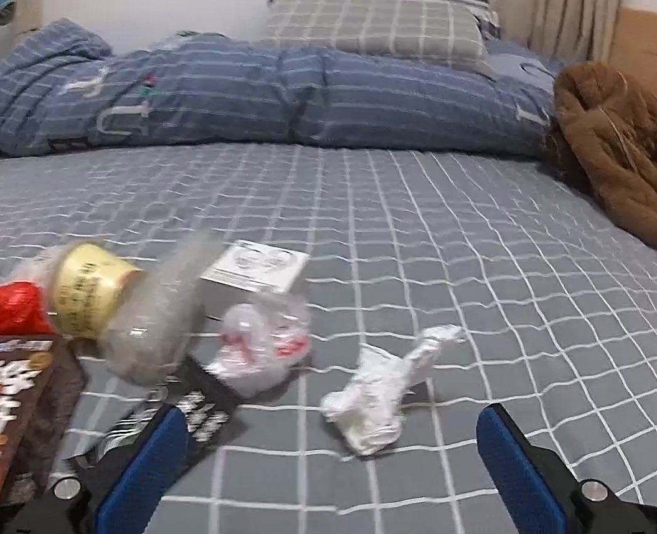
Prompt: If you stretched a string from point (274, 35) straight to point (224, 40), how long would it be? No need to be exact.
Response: 161 mm

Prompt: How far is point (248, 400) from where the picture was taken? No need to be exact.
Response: 246 mm

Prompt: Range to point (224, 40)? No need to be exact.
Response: 777 mm

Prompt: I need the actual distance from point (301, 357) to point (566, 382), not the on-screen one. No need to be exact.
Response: 221 mm

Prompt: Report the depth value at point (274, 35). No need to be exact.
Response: 877 mm

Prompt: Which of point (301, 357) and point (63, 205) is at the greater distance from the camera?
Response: point (63, 205)

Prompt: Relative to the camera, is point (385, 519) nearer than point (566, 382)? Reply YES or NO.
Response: YES

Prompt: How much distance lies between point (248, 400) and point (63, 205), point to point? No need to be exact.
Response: 535 mm

